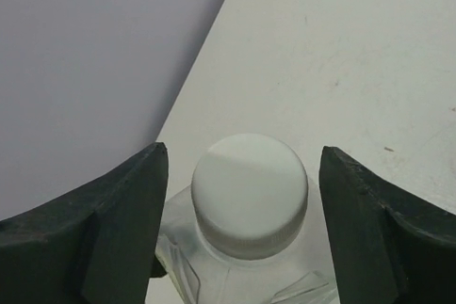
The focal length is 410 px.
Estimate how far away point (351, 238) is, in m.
0.101
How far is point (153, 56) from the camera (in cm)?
70.3
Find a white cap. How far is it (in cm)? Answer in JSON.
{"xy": [249, 176], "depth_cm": 14.6}
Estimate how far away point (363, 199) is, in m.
0.093
